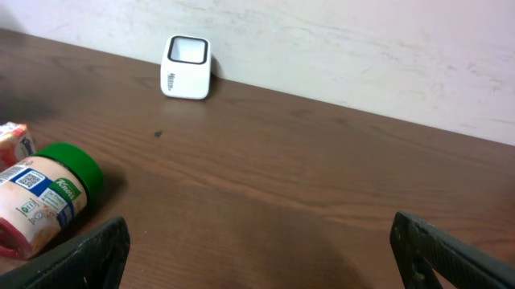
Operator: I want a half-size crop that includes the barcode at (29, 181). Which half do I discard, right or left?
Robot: Right.
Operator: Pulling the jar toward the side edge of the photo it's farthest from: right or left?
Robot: Right.
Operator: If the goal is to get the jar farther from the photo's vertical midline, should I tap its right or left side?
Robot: Right.
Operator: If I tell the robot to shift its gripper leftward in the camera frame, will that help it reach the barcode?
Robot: Yes.
